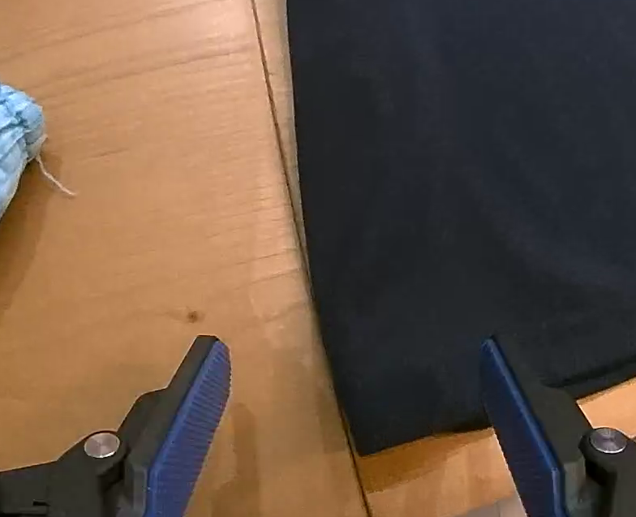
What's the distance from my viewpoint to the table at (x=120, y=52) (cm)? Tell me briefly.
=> About 20.5 cm.
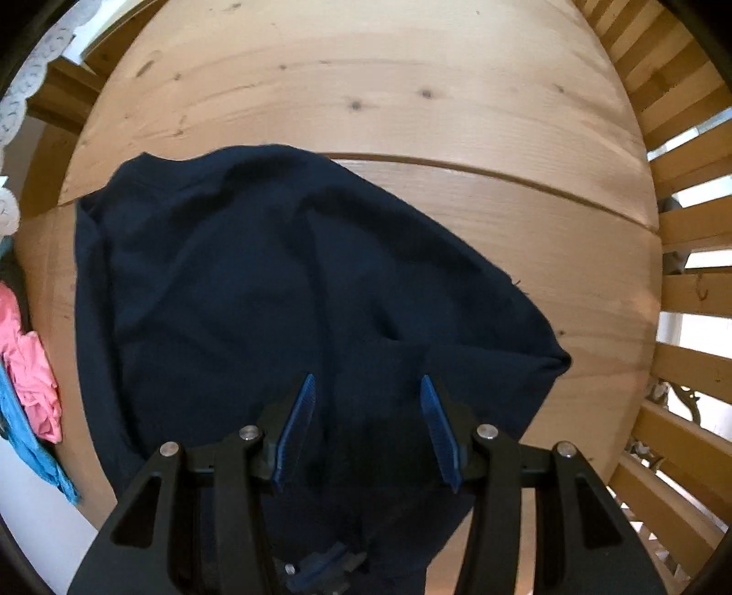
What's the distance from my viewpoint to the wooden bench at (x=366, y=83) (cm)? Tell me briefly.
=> About 13.7 cm.
